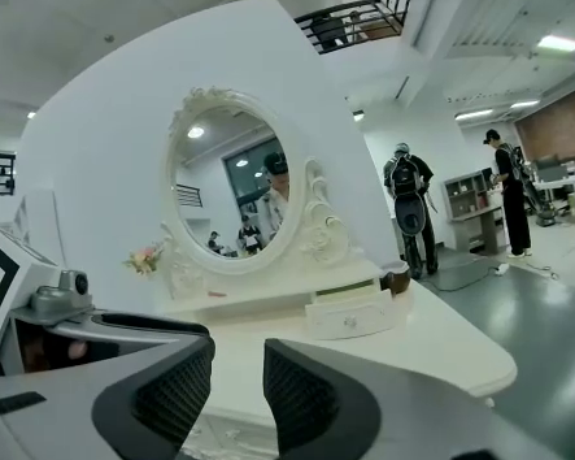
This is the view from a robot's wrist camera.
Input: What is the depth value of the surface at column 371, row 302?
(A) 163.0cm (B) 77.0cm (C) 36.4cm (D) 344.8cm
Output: C
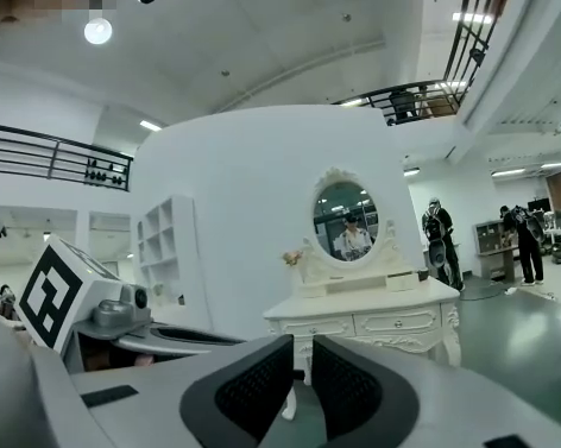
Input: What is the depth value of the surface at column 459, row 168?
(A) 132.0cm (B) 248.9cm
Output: B
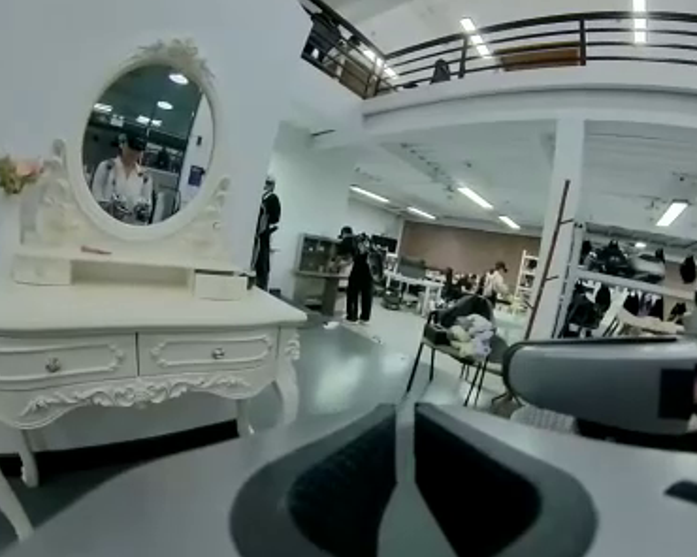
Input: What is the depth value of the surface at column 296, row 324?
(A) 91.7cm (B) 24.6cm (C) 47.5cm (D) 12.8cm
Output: A
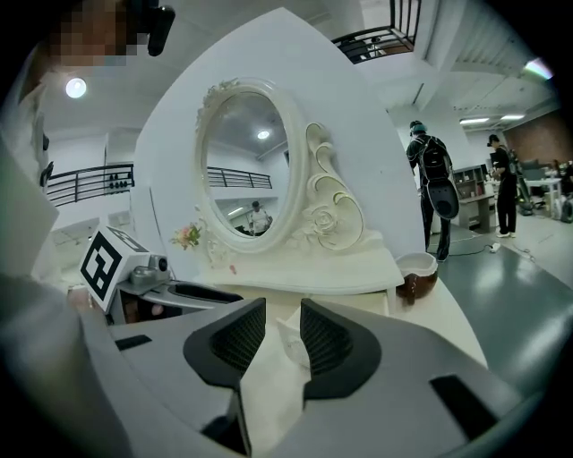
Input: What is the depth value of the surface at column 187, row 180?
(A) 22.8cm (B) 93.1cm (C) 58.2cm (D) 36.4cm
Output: C
